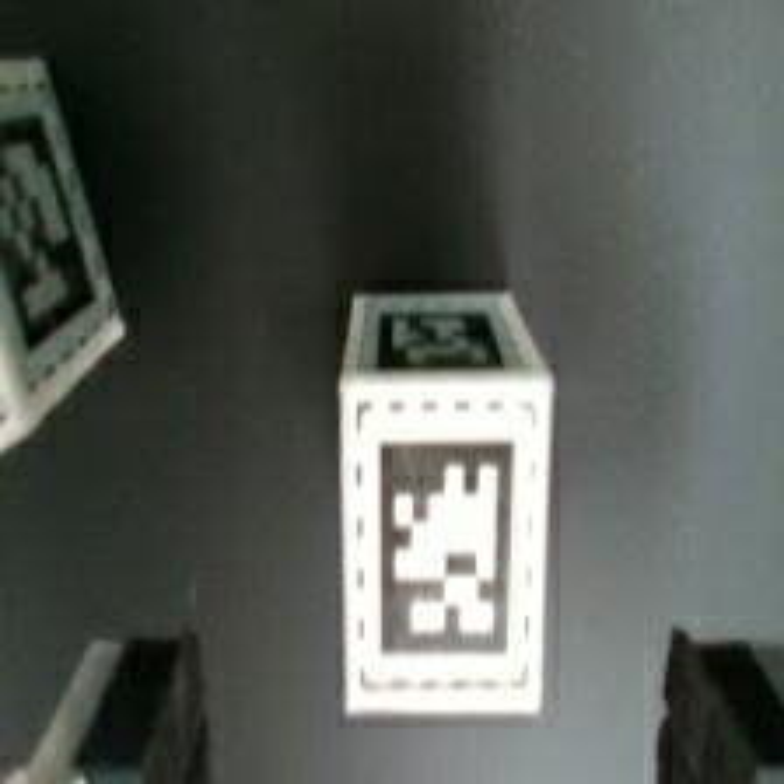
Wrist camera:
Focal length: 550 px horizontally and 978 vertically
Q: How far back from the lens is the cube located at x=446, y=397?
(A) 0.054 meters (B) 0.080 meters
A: (B)
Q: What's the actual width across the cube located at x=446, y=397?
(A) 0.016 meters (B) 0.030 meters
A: (B)
